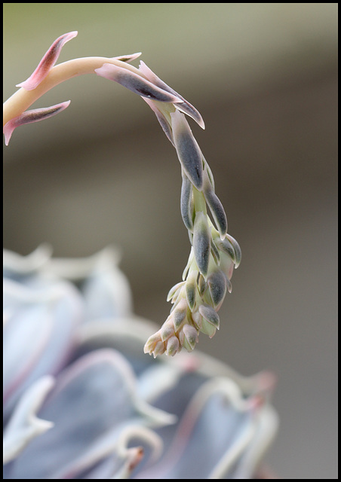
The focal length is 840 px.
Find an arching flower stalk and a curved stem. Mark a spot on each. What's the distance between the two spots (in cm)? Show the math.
Arching flower stalk: pixel (194, 190), depth ≈ 16.4 cm
Curved stem: pixel (57, 78), depth ≈ 16.6 cm
Gap across the image ≈ 3.5 cm
Depth gap = 16.6 − 16.4 = 0.2 cm
Distance = √(gap across the image² + depth gap²) = √(3.5² + 0.2²) = 3.5 cm
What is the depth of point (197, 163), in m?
0.158
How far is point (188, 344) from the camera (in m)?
0.164
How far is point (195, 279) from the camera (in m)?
0.165
